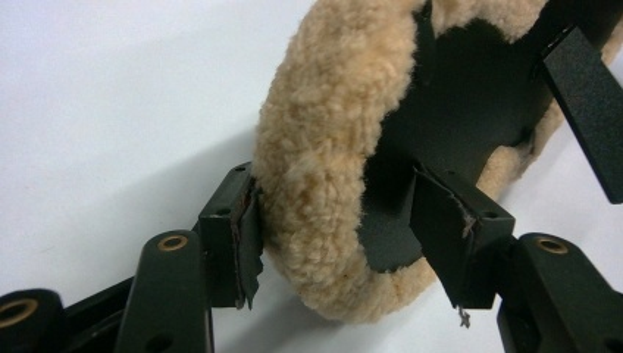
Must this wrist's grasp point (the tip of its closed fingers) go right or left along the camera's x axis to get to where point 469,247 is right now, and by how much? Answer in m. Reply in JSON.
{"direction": "right", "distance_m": 0.027}

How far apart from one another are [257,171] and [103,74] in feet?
0.490

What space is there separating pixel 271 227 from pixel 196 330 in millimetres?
39

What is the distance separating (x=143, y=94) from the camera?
0.178 m

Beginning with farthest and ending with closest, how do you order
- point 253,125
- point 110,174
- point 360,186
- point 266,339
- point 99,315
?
1. point 253,125
2. point 110,174
3. point 266,339
4. point 360,186
5. point 99,315

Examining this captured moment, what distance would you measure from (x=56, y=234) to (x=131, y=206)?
0.028m

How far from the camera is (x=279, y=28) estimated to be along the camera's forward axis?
0.250m

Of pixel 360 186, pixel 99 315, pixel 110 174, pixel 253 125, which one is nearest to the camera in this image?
pixel 99 315

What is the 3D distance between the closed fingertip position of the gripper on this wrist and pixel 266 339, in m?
0.062

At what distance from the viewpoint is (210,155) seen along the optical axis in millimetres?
166

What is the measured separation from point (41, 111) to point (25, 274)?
85mm

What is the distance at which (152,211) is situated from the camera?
0.463ft

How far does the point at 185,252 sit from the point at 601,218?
0.855ft

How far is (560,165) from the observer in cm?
23.3

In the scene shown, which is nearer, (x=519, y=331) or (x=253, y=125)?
(x=519, y=331)

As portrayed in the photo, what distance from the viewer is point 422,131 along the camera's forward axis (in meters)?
0.098

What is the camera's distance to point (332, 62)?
7.3 cm

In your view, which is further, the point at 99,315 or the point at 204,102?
the point at 204,102

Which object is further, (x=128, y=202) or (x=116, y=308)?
(x=128, y=202)

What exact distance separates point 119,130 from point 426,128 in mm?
148

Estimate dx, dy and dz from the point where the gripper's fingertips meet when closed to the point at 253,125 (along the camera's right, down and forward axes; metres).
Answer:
(-0.043, -0.037, 0.071)

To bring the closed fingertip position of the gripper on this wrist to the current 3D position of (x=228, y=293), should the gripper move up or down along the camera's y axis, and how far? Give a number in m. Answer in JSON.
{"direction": "down", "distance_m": 0.020}

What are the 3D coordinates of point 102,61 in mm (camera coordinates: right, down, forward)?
(-123, -68, 186)

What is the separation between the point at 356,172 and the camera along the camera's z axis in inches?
3.16

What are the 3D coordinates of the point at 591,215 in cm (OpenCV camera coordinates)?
(18.4, 2.5, 20.9)

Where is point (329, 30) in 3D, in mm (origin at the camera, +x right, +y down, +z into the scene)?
(4, -35, 75)

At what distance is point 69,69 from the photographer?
0.177 meters
